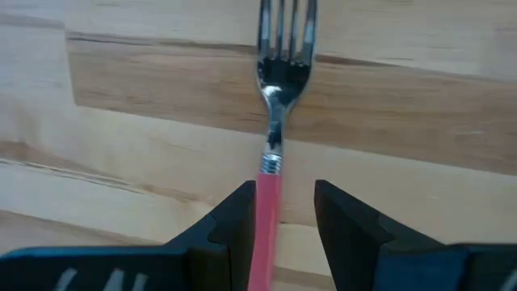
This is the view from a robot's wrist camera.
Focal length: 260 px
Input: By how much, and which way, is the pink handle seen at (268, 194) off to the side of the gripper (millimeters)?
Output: Around 7 mm left.
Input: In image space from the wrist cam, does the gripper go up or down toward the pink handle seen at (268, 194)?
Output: Nudge it down.
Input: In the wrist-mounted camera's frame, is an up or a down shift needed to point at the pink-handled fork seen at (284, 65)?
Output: Up, in the image.
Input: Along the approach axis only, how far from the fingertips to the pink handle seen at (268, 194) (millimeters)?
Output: Roughly 21 mm.
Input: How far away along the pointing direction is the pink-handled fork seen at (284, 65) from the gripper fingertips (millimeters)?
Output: Roughly 30 mm ahead of the tips.
